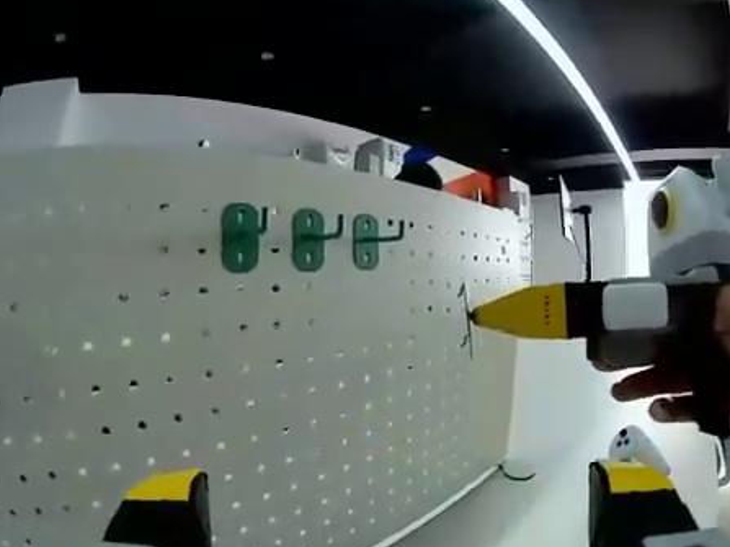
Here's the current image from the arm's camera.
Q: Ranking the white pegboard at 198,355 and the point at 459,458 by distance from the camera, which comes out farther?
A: point at 459,458
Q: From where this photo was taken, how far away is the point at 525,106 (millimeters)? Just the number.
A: 3100
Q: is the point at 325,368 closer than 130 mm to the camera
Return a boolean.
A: False
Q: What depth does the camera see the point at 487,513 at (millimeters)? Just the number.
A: 326
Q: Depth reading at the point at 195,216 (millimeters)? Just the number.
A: 194
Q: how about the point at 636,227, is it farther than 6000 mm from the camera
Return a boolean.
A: False
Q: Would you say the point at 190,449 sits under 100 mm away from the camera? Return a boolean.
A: False
